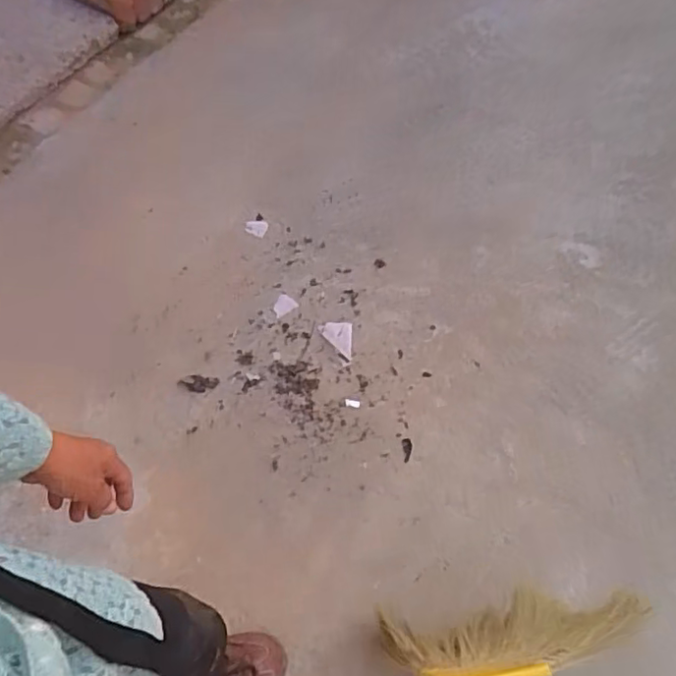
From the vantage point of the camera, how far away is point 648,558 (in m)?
1.12

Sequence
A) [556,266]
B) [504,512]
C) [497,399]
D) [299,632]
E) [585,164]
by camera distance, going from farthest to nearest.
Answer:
[585,164], [556,266], [497,399], [504,512], [299,632]

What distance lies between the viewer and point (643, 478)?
3.985ft

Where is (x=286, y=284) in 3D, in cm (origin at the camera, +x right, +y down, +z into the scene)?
(-12.0, -12.4, 141.1)

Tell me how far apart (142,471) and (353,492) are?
41.1 cm

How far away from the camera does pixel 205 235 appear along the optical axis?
1.49 metres

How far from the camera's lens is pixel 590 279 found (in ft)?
4.77

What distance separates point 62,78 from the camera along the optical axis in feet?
5.51

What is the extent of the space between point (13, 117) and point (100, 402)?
2.838ft

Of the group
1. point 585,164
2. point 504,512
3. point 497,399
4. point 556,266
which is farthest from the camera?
point 585,164

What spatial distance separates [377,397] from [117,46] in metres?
1.29

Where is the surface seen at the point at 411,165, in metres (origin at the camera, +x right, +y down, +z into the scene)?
(0.191, -0.451, 1.592)

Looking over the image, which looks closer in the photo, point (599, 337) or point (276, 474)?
point (276, 474)

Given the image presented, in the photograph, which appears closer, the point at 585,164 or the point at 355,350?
the point at 355,350

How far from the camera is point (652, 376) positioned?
133.4 centimetres

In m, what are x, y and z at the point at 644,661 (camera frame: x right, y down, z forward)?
(0.515, 0.545, 1.024)

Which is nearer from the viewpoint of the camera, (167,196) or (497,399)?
(497,399)

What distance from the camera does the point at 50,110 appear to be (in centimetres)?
169.1

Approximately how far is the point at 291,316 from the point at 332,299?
0.11 m

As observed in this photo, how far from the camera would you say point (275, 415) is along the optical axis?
49.74 inches

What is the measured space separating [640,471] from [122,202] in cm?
133.4

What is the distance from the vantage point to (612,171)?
5.321 feet

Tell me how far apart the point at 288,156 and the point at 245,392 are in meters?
0.66
